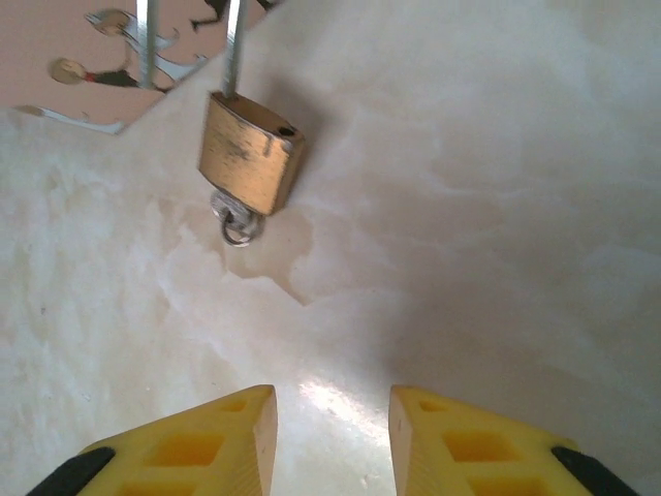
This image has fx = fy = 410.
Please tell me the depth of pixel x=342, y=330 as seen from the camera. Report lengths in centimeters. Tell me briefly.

Pixel x=342, y=330 lies at roughly 11.6 centimeters from the camera.

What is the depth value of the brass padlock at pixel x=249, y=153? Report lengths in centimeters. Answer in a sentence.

Seen from the camera, the brass padlock at pixel x=249, y=153 lies at a depth of 11.2 centimeters.

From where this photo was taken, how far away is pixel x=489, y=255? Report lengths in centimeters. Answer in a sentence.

Relative to the camera, pixel x=489, y=255 sits at a depth of 9.5 centimeters.

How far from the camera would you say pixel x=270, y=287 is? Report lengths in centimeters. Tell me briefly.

Along the camera's viewing axis, pixel x=270, y=287 is 13.0 centimeters out.

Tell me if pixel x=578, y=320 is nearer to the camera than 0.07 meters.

No

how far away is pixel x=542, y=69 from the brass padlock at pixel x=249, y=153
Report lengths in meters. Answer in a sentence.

From the brass padlock at pixel x=249, y=153 to pixel x=542, y=69 it is 0.075 meters.

